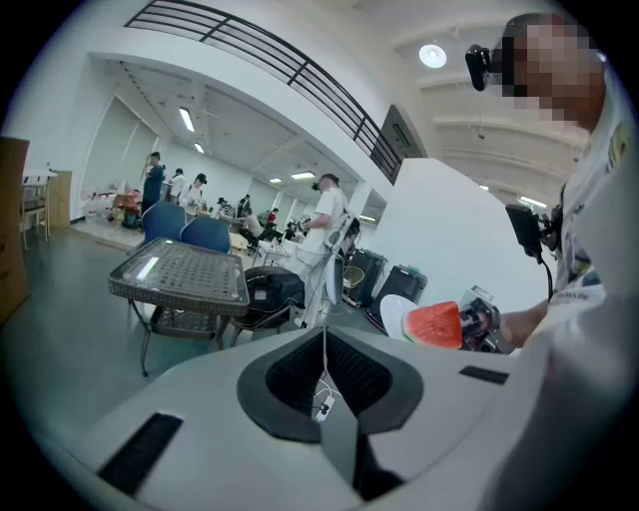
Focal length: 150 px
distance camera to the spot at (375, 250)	348 cm
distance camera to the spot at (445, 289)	231 cm
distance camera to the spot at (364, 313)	257 cm
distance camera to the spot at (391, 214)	335 cm
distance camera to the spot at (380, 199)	346 cm
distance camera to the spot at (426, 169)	283 cm
